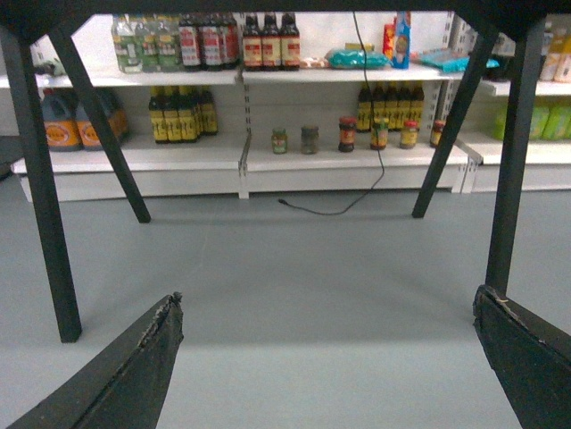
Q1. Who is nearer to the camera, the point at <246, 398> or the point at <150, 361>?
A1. The nearer to the camera, of the point at <246, 398> and the point at <150, 361>, is the point at <150, 361>.

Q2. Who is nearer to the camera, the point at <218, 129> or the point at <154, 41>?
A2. The nearer to the camera, of the point at <218, 129> and the point at <154, 41>, is the point at <154, 41>.

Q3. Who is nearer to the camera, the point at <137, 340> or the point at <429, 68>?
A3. The nearer to the camera, of the point at <137, 340> and the point at <429, 68>, is the point at <137, 340>.

